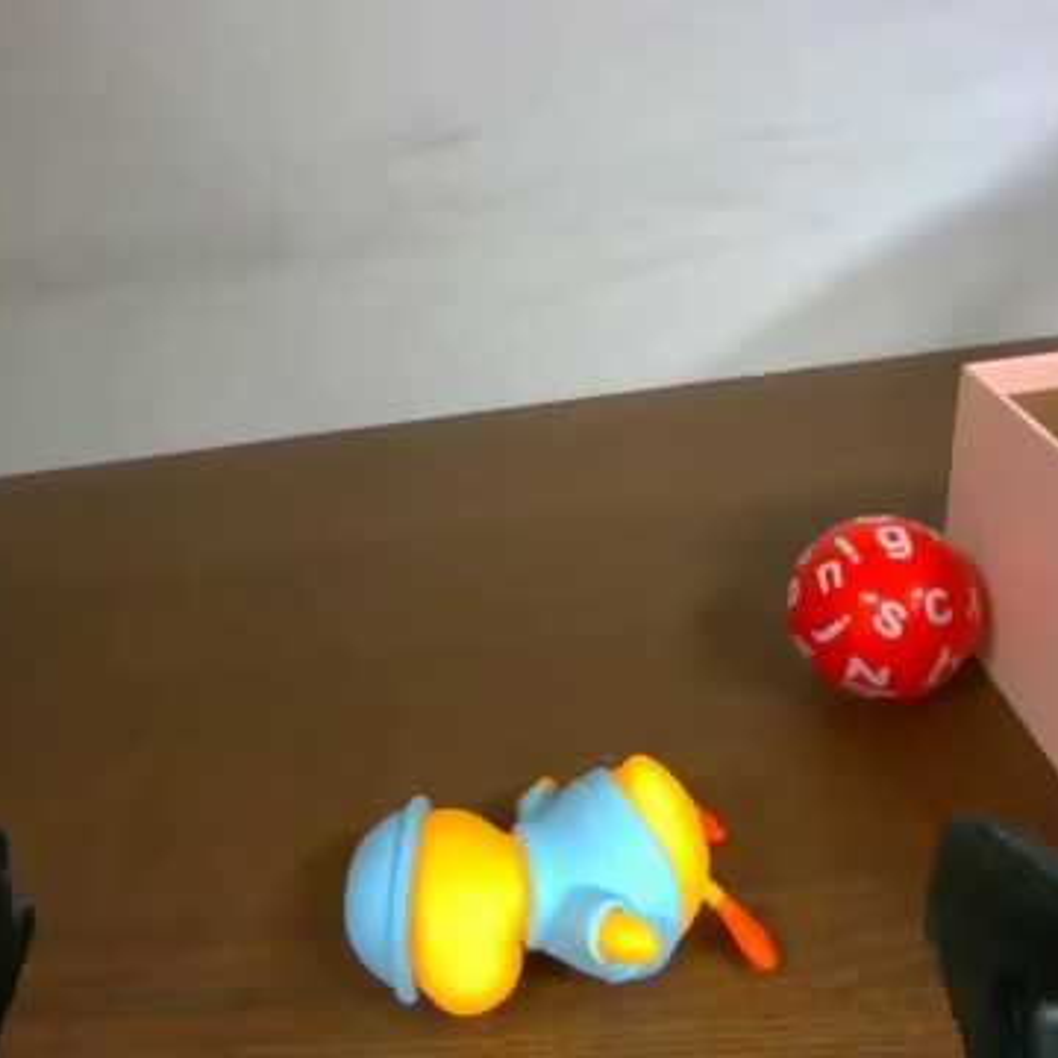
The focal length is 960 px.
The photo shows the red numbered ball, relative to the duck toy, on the right.
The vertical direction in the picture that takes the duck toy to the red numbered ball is up.
